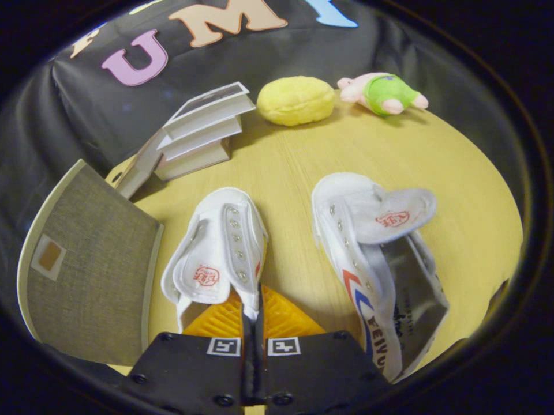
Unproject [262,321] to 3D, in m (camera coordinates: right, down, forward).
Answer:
(-0.007, 0.075, 0.091)

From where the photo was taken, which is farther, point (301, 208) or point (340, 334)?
point (301, 208)

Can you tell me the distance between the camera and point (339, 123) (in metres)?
0.355

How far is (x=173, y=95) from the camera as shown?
55.8 centimetres

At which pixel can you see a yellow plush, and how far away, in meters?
(296, 100), 0.299 meters

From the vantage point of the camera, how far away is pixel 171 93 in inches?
21.57

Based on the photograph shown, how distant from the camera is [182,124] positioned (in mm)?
281

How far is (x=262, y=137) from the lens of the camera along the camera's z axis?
37.0cm

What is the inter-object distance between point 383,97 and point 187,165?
0.429 m

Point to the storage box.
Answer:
(90, 266)

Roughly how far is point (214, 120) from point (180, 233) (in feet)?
0.756

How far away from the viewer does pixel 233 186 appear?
0.283 metres

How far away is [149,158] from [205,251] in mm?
318

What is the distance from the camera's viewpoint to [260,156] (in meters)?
0.320

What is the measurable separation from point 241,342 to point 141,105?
0.936m

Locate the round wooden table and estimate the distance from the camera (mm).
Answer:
[297, 155], 297 mm

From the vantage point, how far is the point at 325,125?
35.4 centimetres

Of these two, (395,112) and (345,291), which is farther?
(395,112)

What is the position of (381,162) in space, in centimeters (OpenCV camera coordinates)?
(15.8, -7.8, 24.7)

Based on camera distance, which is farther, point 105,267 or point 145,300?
point 145,300
